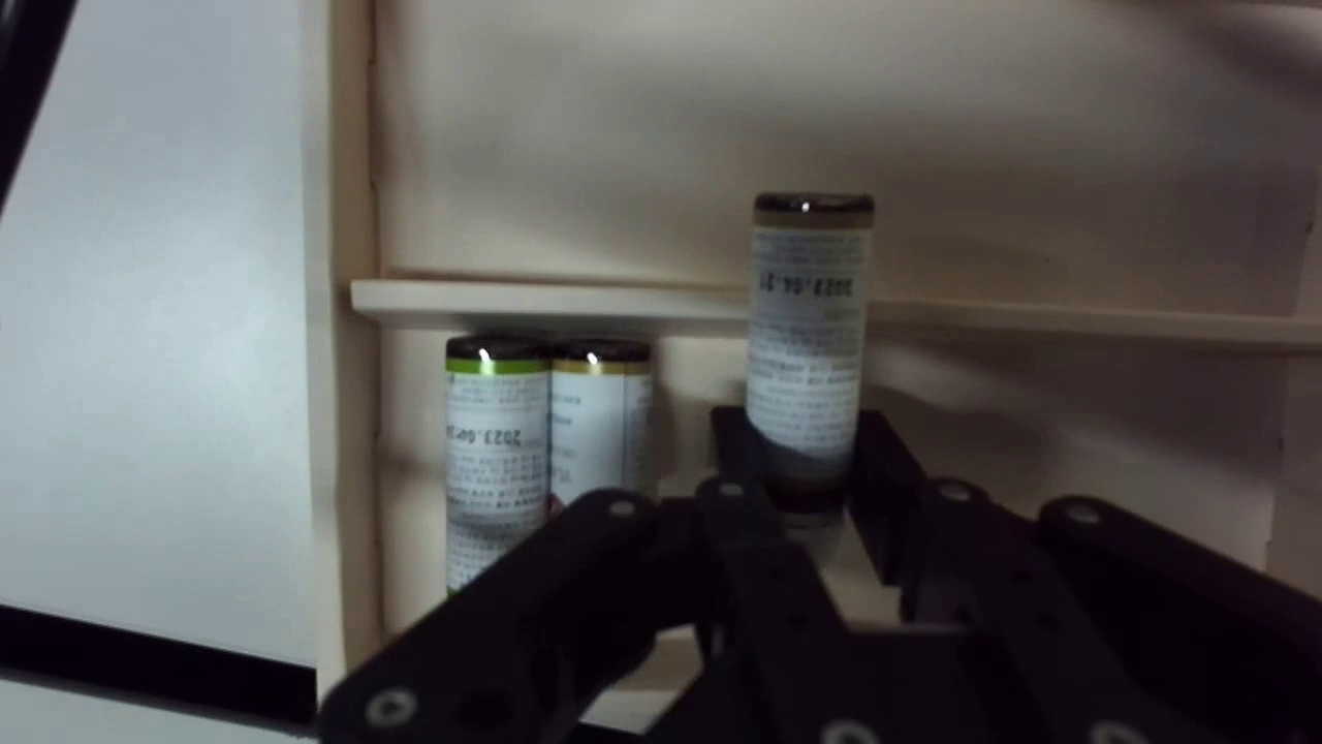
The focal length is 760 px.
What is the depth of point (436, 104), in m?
0.177
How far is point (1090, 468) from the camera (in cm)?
20.7
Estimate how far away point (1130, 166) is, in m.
0.197
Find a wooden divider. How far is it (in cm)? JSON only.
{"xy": [537, 301], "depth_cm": 16.1}
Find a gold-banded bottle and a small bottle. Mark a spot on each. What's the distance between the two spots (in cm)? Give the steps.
Gold-banded bottle: pixel (601, 434), depth ≈ 16.8 cm
Small bottle: pixel (809, 341), depth ≈ 15.0 cm
Difference across the image ≈ 4.7 cm
Depth difference = 16.8 − 15.0 = 1.8 cm
Distance = √(difference across the image² + depth difference²) = √(4.7² + 1.8²) = 5.0 cm
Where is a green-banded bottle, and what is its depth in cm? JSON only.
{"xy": [498, 466], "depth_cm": 16.4}
